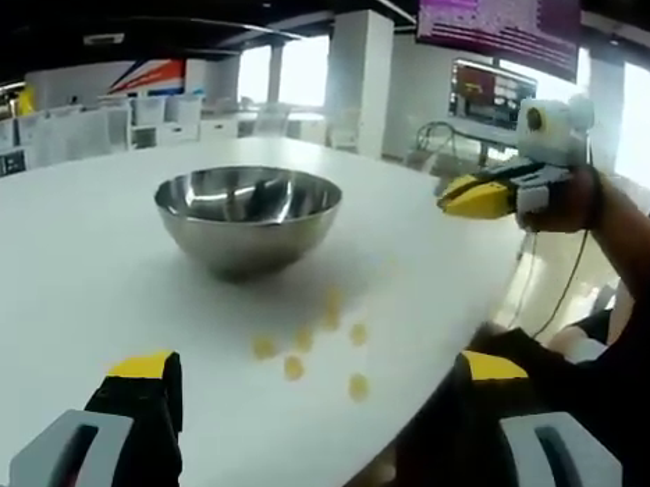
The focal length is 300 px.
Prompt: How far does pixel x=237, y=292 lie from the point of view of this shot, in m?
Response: Around 0.277 m.

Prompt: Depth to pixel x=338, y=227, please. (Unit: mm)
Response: 443 mm from the camera.

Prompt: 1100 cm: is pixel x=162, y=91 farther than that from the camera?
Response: no

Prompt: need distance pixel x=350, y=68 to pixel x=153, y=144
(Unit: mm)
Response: Looks like 3478 mm.

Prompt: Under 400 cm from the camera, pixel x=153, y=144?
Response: yes

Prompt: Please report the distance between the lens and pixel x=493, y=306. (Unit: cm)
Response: 28.6 cm.

